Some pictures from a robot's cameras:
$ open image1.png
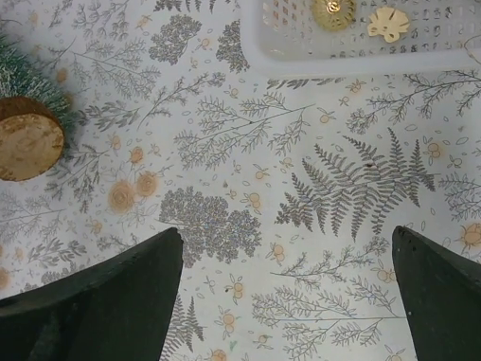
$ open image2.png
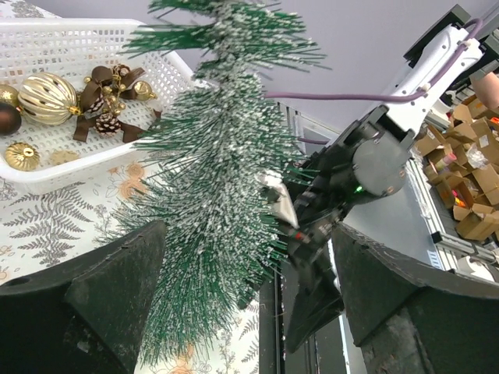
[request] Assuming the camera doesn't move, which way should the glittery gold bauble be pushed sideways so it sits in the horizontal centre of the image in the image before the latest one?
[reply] Left.
